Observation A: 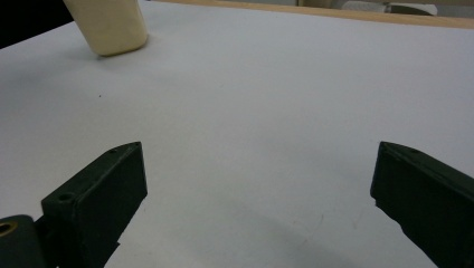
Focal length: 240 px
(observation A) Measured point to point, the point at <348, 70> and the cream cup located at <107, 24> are 12.3 inches apart.
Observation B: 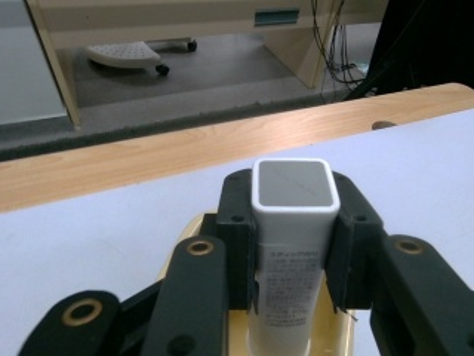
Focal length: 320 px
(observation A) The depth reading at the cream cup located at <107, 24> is 12.9 inches.
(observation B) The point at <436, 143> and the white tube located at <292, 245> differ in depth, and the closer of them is the white tube located at <292, 245>.
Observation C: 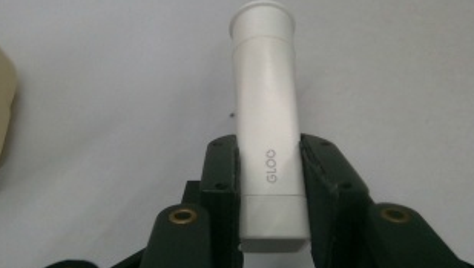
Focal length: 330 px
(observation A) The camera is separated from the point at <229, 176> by 7.0 inches.
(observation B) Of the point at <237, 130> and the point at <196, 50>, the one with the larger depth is the point at <196, 50>.
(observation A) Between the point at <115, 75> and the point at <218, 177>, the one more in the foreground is the point at <218, 177>.
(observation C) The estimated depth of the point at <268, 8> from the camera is 4.3 inches.
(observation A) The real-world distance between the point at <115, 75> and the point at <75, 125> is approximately 3.9 inches.
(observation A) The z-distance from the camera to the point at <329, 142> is 7.5 inches.
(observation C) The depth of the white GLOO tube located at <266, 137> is 3.5 inches.
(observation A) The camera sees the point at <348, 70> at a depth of 10.2 inches.
